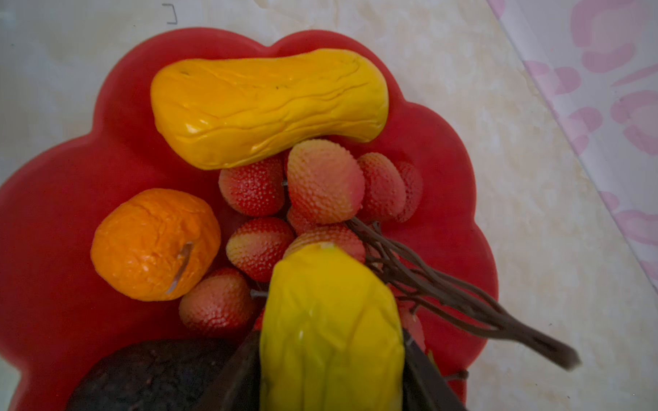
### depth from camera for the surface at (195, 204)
It's 124 mm away.

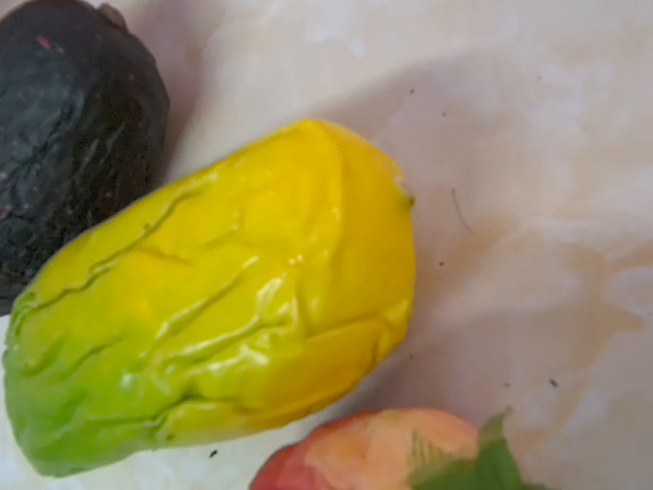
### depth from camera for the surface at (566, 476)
It's 91 mm away.

